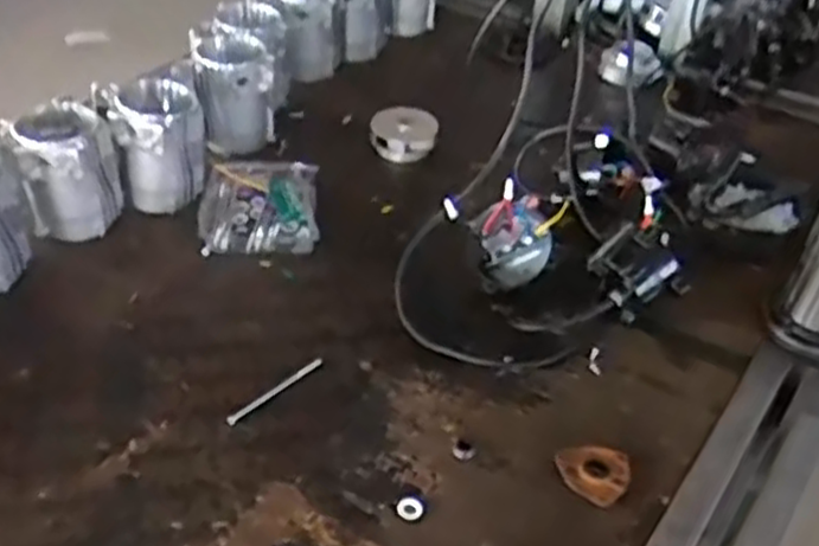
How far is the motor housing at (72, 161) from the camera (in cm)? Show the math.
Edge pixels: (53, 99), (93, 239)
Physical span ~ 17.4 cm
Apparent span = sqrt((93 - 53)**2 + (239 - 99)**2) = 146 px
Focal length ~ 870 px
Distance = focal length * physical span / apparent span = 870 * 17.4 / 146 = 103.7 cm
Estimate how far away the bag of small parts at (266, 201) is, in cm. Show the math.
Edge pixels: (198, 207), (315, 207)
Physical span ~ 15.2 cm
Apparent span = 315 - 198 = 117 px
Distance = focal length * physical span / apparent span = 870 * 15.2 / 117 = 113.0 cm
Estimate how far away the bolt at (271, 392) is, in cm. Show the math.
Edge pixels: (226, 424), (322, 358)
Physical span ~ 12.1 cm
Apparent span = sqrt((322 - 226)**2 + (424 - 358)**2) = 116 px
Distance = focal length * physical span / apparent span = 870 * 12.1 / 116 = 90.8 cm
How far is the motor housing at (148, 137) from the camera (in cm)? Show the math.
Edge pixels: (148, 77), (148, 214)
Physical span ~ 17.6 cm
Apparent span = 214 - 77 = 137 px
Distance = focal length * physical span / apparent span = 870 * 17.6 / 137 = 111.8 cm
